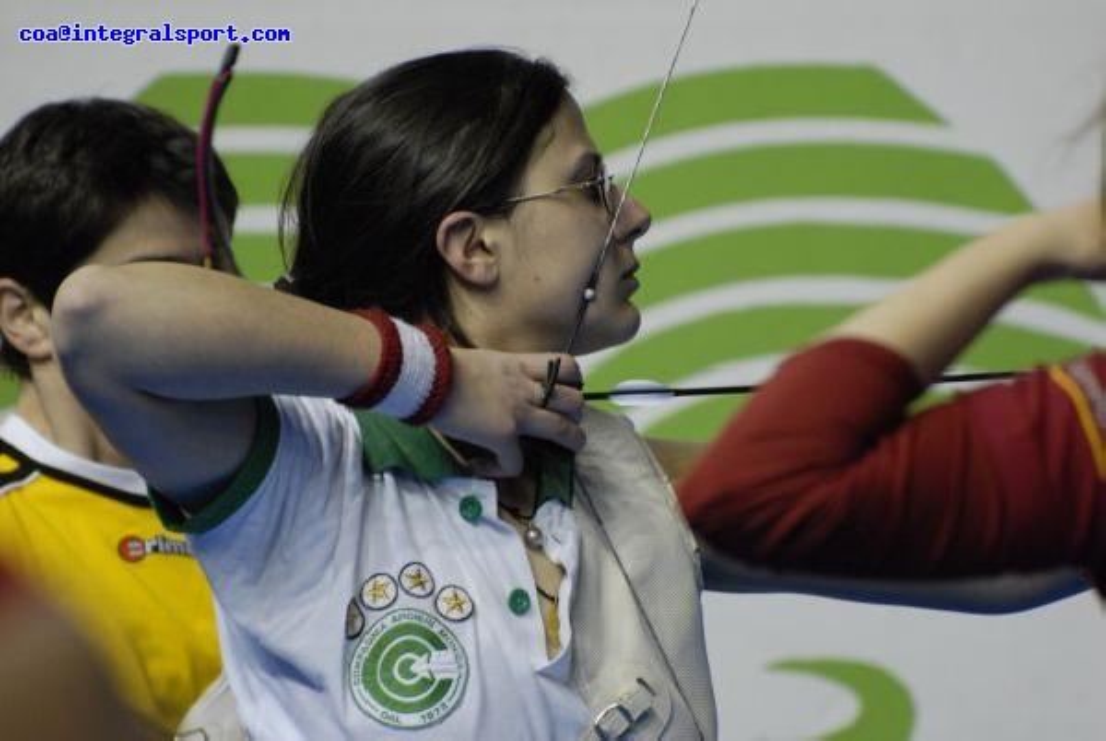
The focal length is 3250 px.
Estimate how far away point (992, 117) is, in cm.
358.1
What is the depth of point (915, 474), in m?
1.866
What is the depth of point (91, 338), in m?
2.447
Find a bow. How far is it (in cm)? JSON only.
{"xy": [207, 166], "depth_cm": 270.2}
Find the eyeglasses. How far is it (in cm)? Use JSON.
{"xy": [588, 187], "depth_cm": 270.5}
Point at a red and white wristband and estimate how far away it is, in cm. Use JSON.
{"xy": [406, 371], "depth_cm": 248.2}
